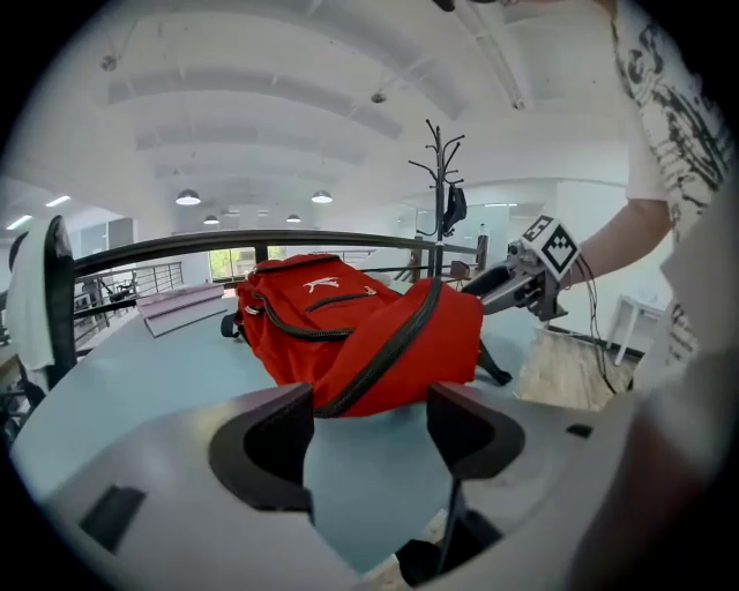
the coat stand at column 439, row 197 distance from viewpoint (m): 0.96
the surface at column 316, row 181 range from camera (m): 5.02
front-most of the surface at column 379, row 181, the surface at column 418, row 185: surface at column 418, row 185
distance from camera to the surface at column 416, row 195 (m): 3.59
